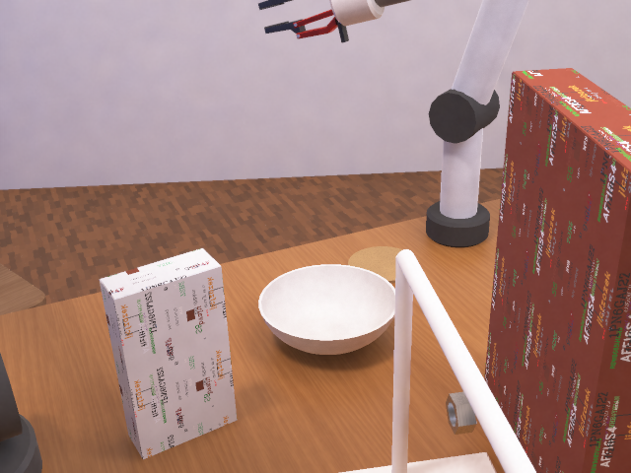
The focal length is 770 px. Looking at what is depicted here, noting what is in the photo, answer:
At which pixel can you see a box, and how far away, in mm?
[171, 350], 641 mm

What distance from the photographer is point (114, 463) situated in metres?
0.669

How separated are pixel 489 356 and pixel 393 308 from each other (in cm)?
11.7

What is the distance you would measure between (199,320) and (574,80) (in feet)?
1.164

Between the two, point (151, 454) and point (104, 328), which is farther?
point (104, 328)

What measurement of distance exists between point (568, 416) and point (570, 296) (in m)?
0.089

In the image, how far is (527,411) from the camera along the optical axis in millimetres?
632

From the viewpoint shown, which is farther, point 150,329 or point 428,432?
point 428,432

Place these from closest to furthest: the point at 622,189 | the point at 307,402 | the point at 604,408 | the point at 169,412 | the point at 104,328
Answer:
the point at 622,189 < the point at 604,408 < the point at 169,412 < the point at 307,402 < the point at 104,328

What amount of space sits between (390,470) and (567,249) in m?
0.241

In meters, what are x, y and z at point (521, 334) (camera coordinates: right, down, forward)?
(0.170, 0.081, 0.636)

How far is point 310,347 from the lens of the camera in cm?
75.8

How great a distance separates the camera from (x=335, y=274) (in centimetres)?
87.4

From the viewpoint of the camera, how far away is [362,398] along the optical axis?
73.5cm

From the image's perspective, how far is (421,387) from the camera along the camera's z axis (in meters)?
0.746

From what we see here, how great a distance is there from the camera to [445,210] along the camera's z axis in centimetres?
99.2

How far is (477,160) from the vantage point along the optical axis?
37.65 inches

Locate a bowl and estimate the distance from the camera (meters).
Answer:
(328, 307), 0.865 meters

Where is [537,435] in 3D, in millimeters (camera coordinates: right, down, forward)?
(177, 158, 613)

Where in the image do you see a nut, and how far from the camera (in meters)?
[459, 414], 0.411 meters
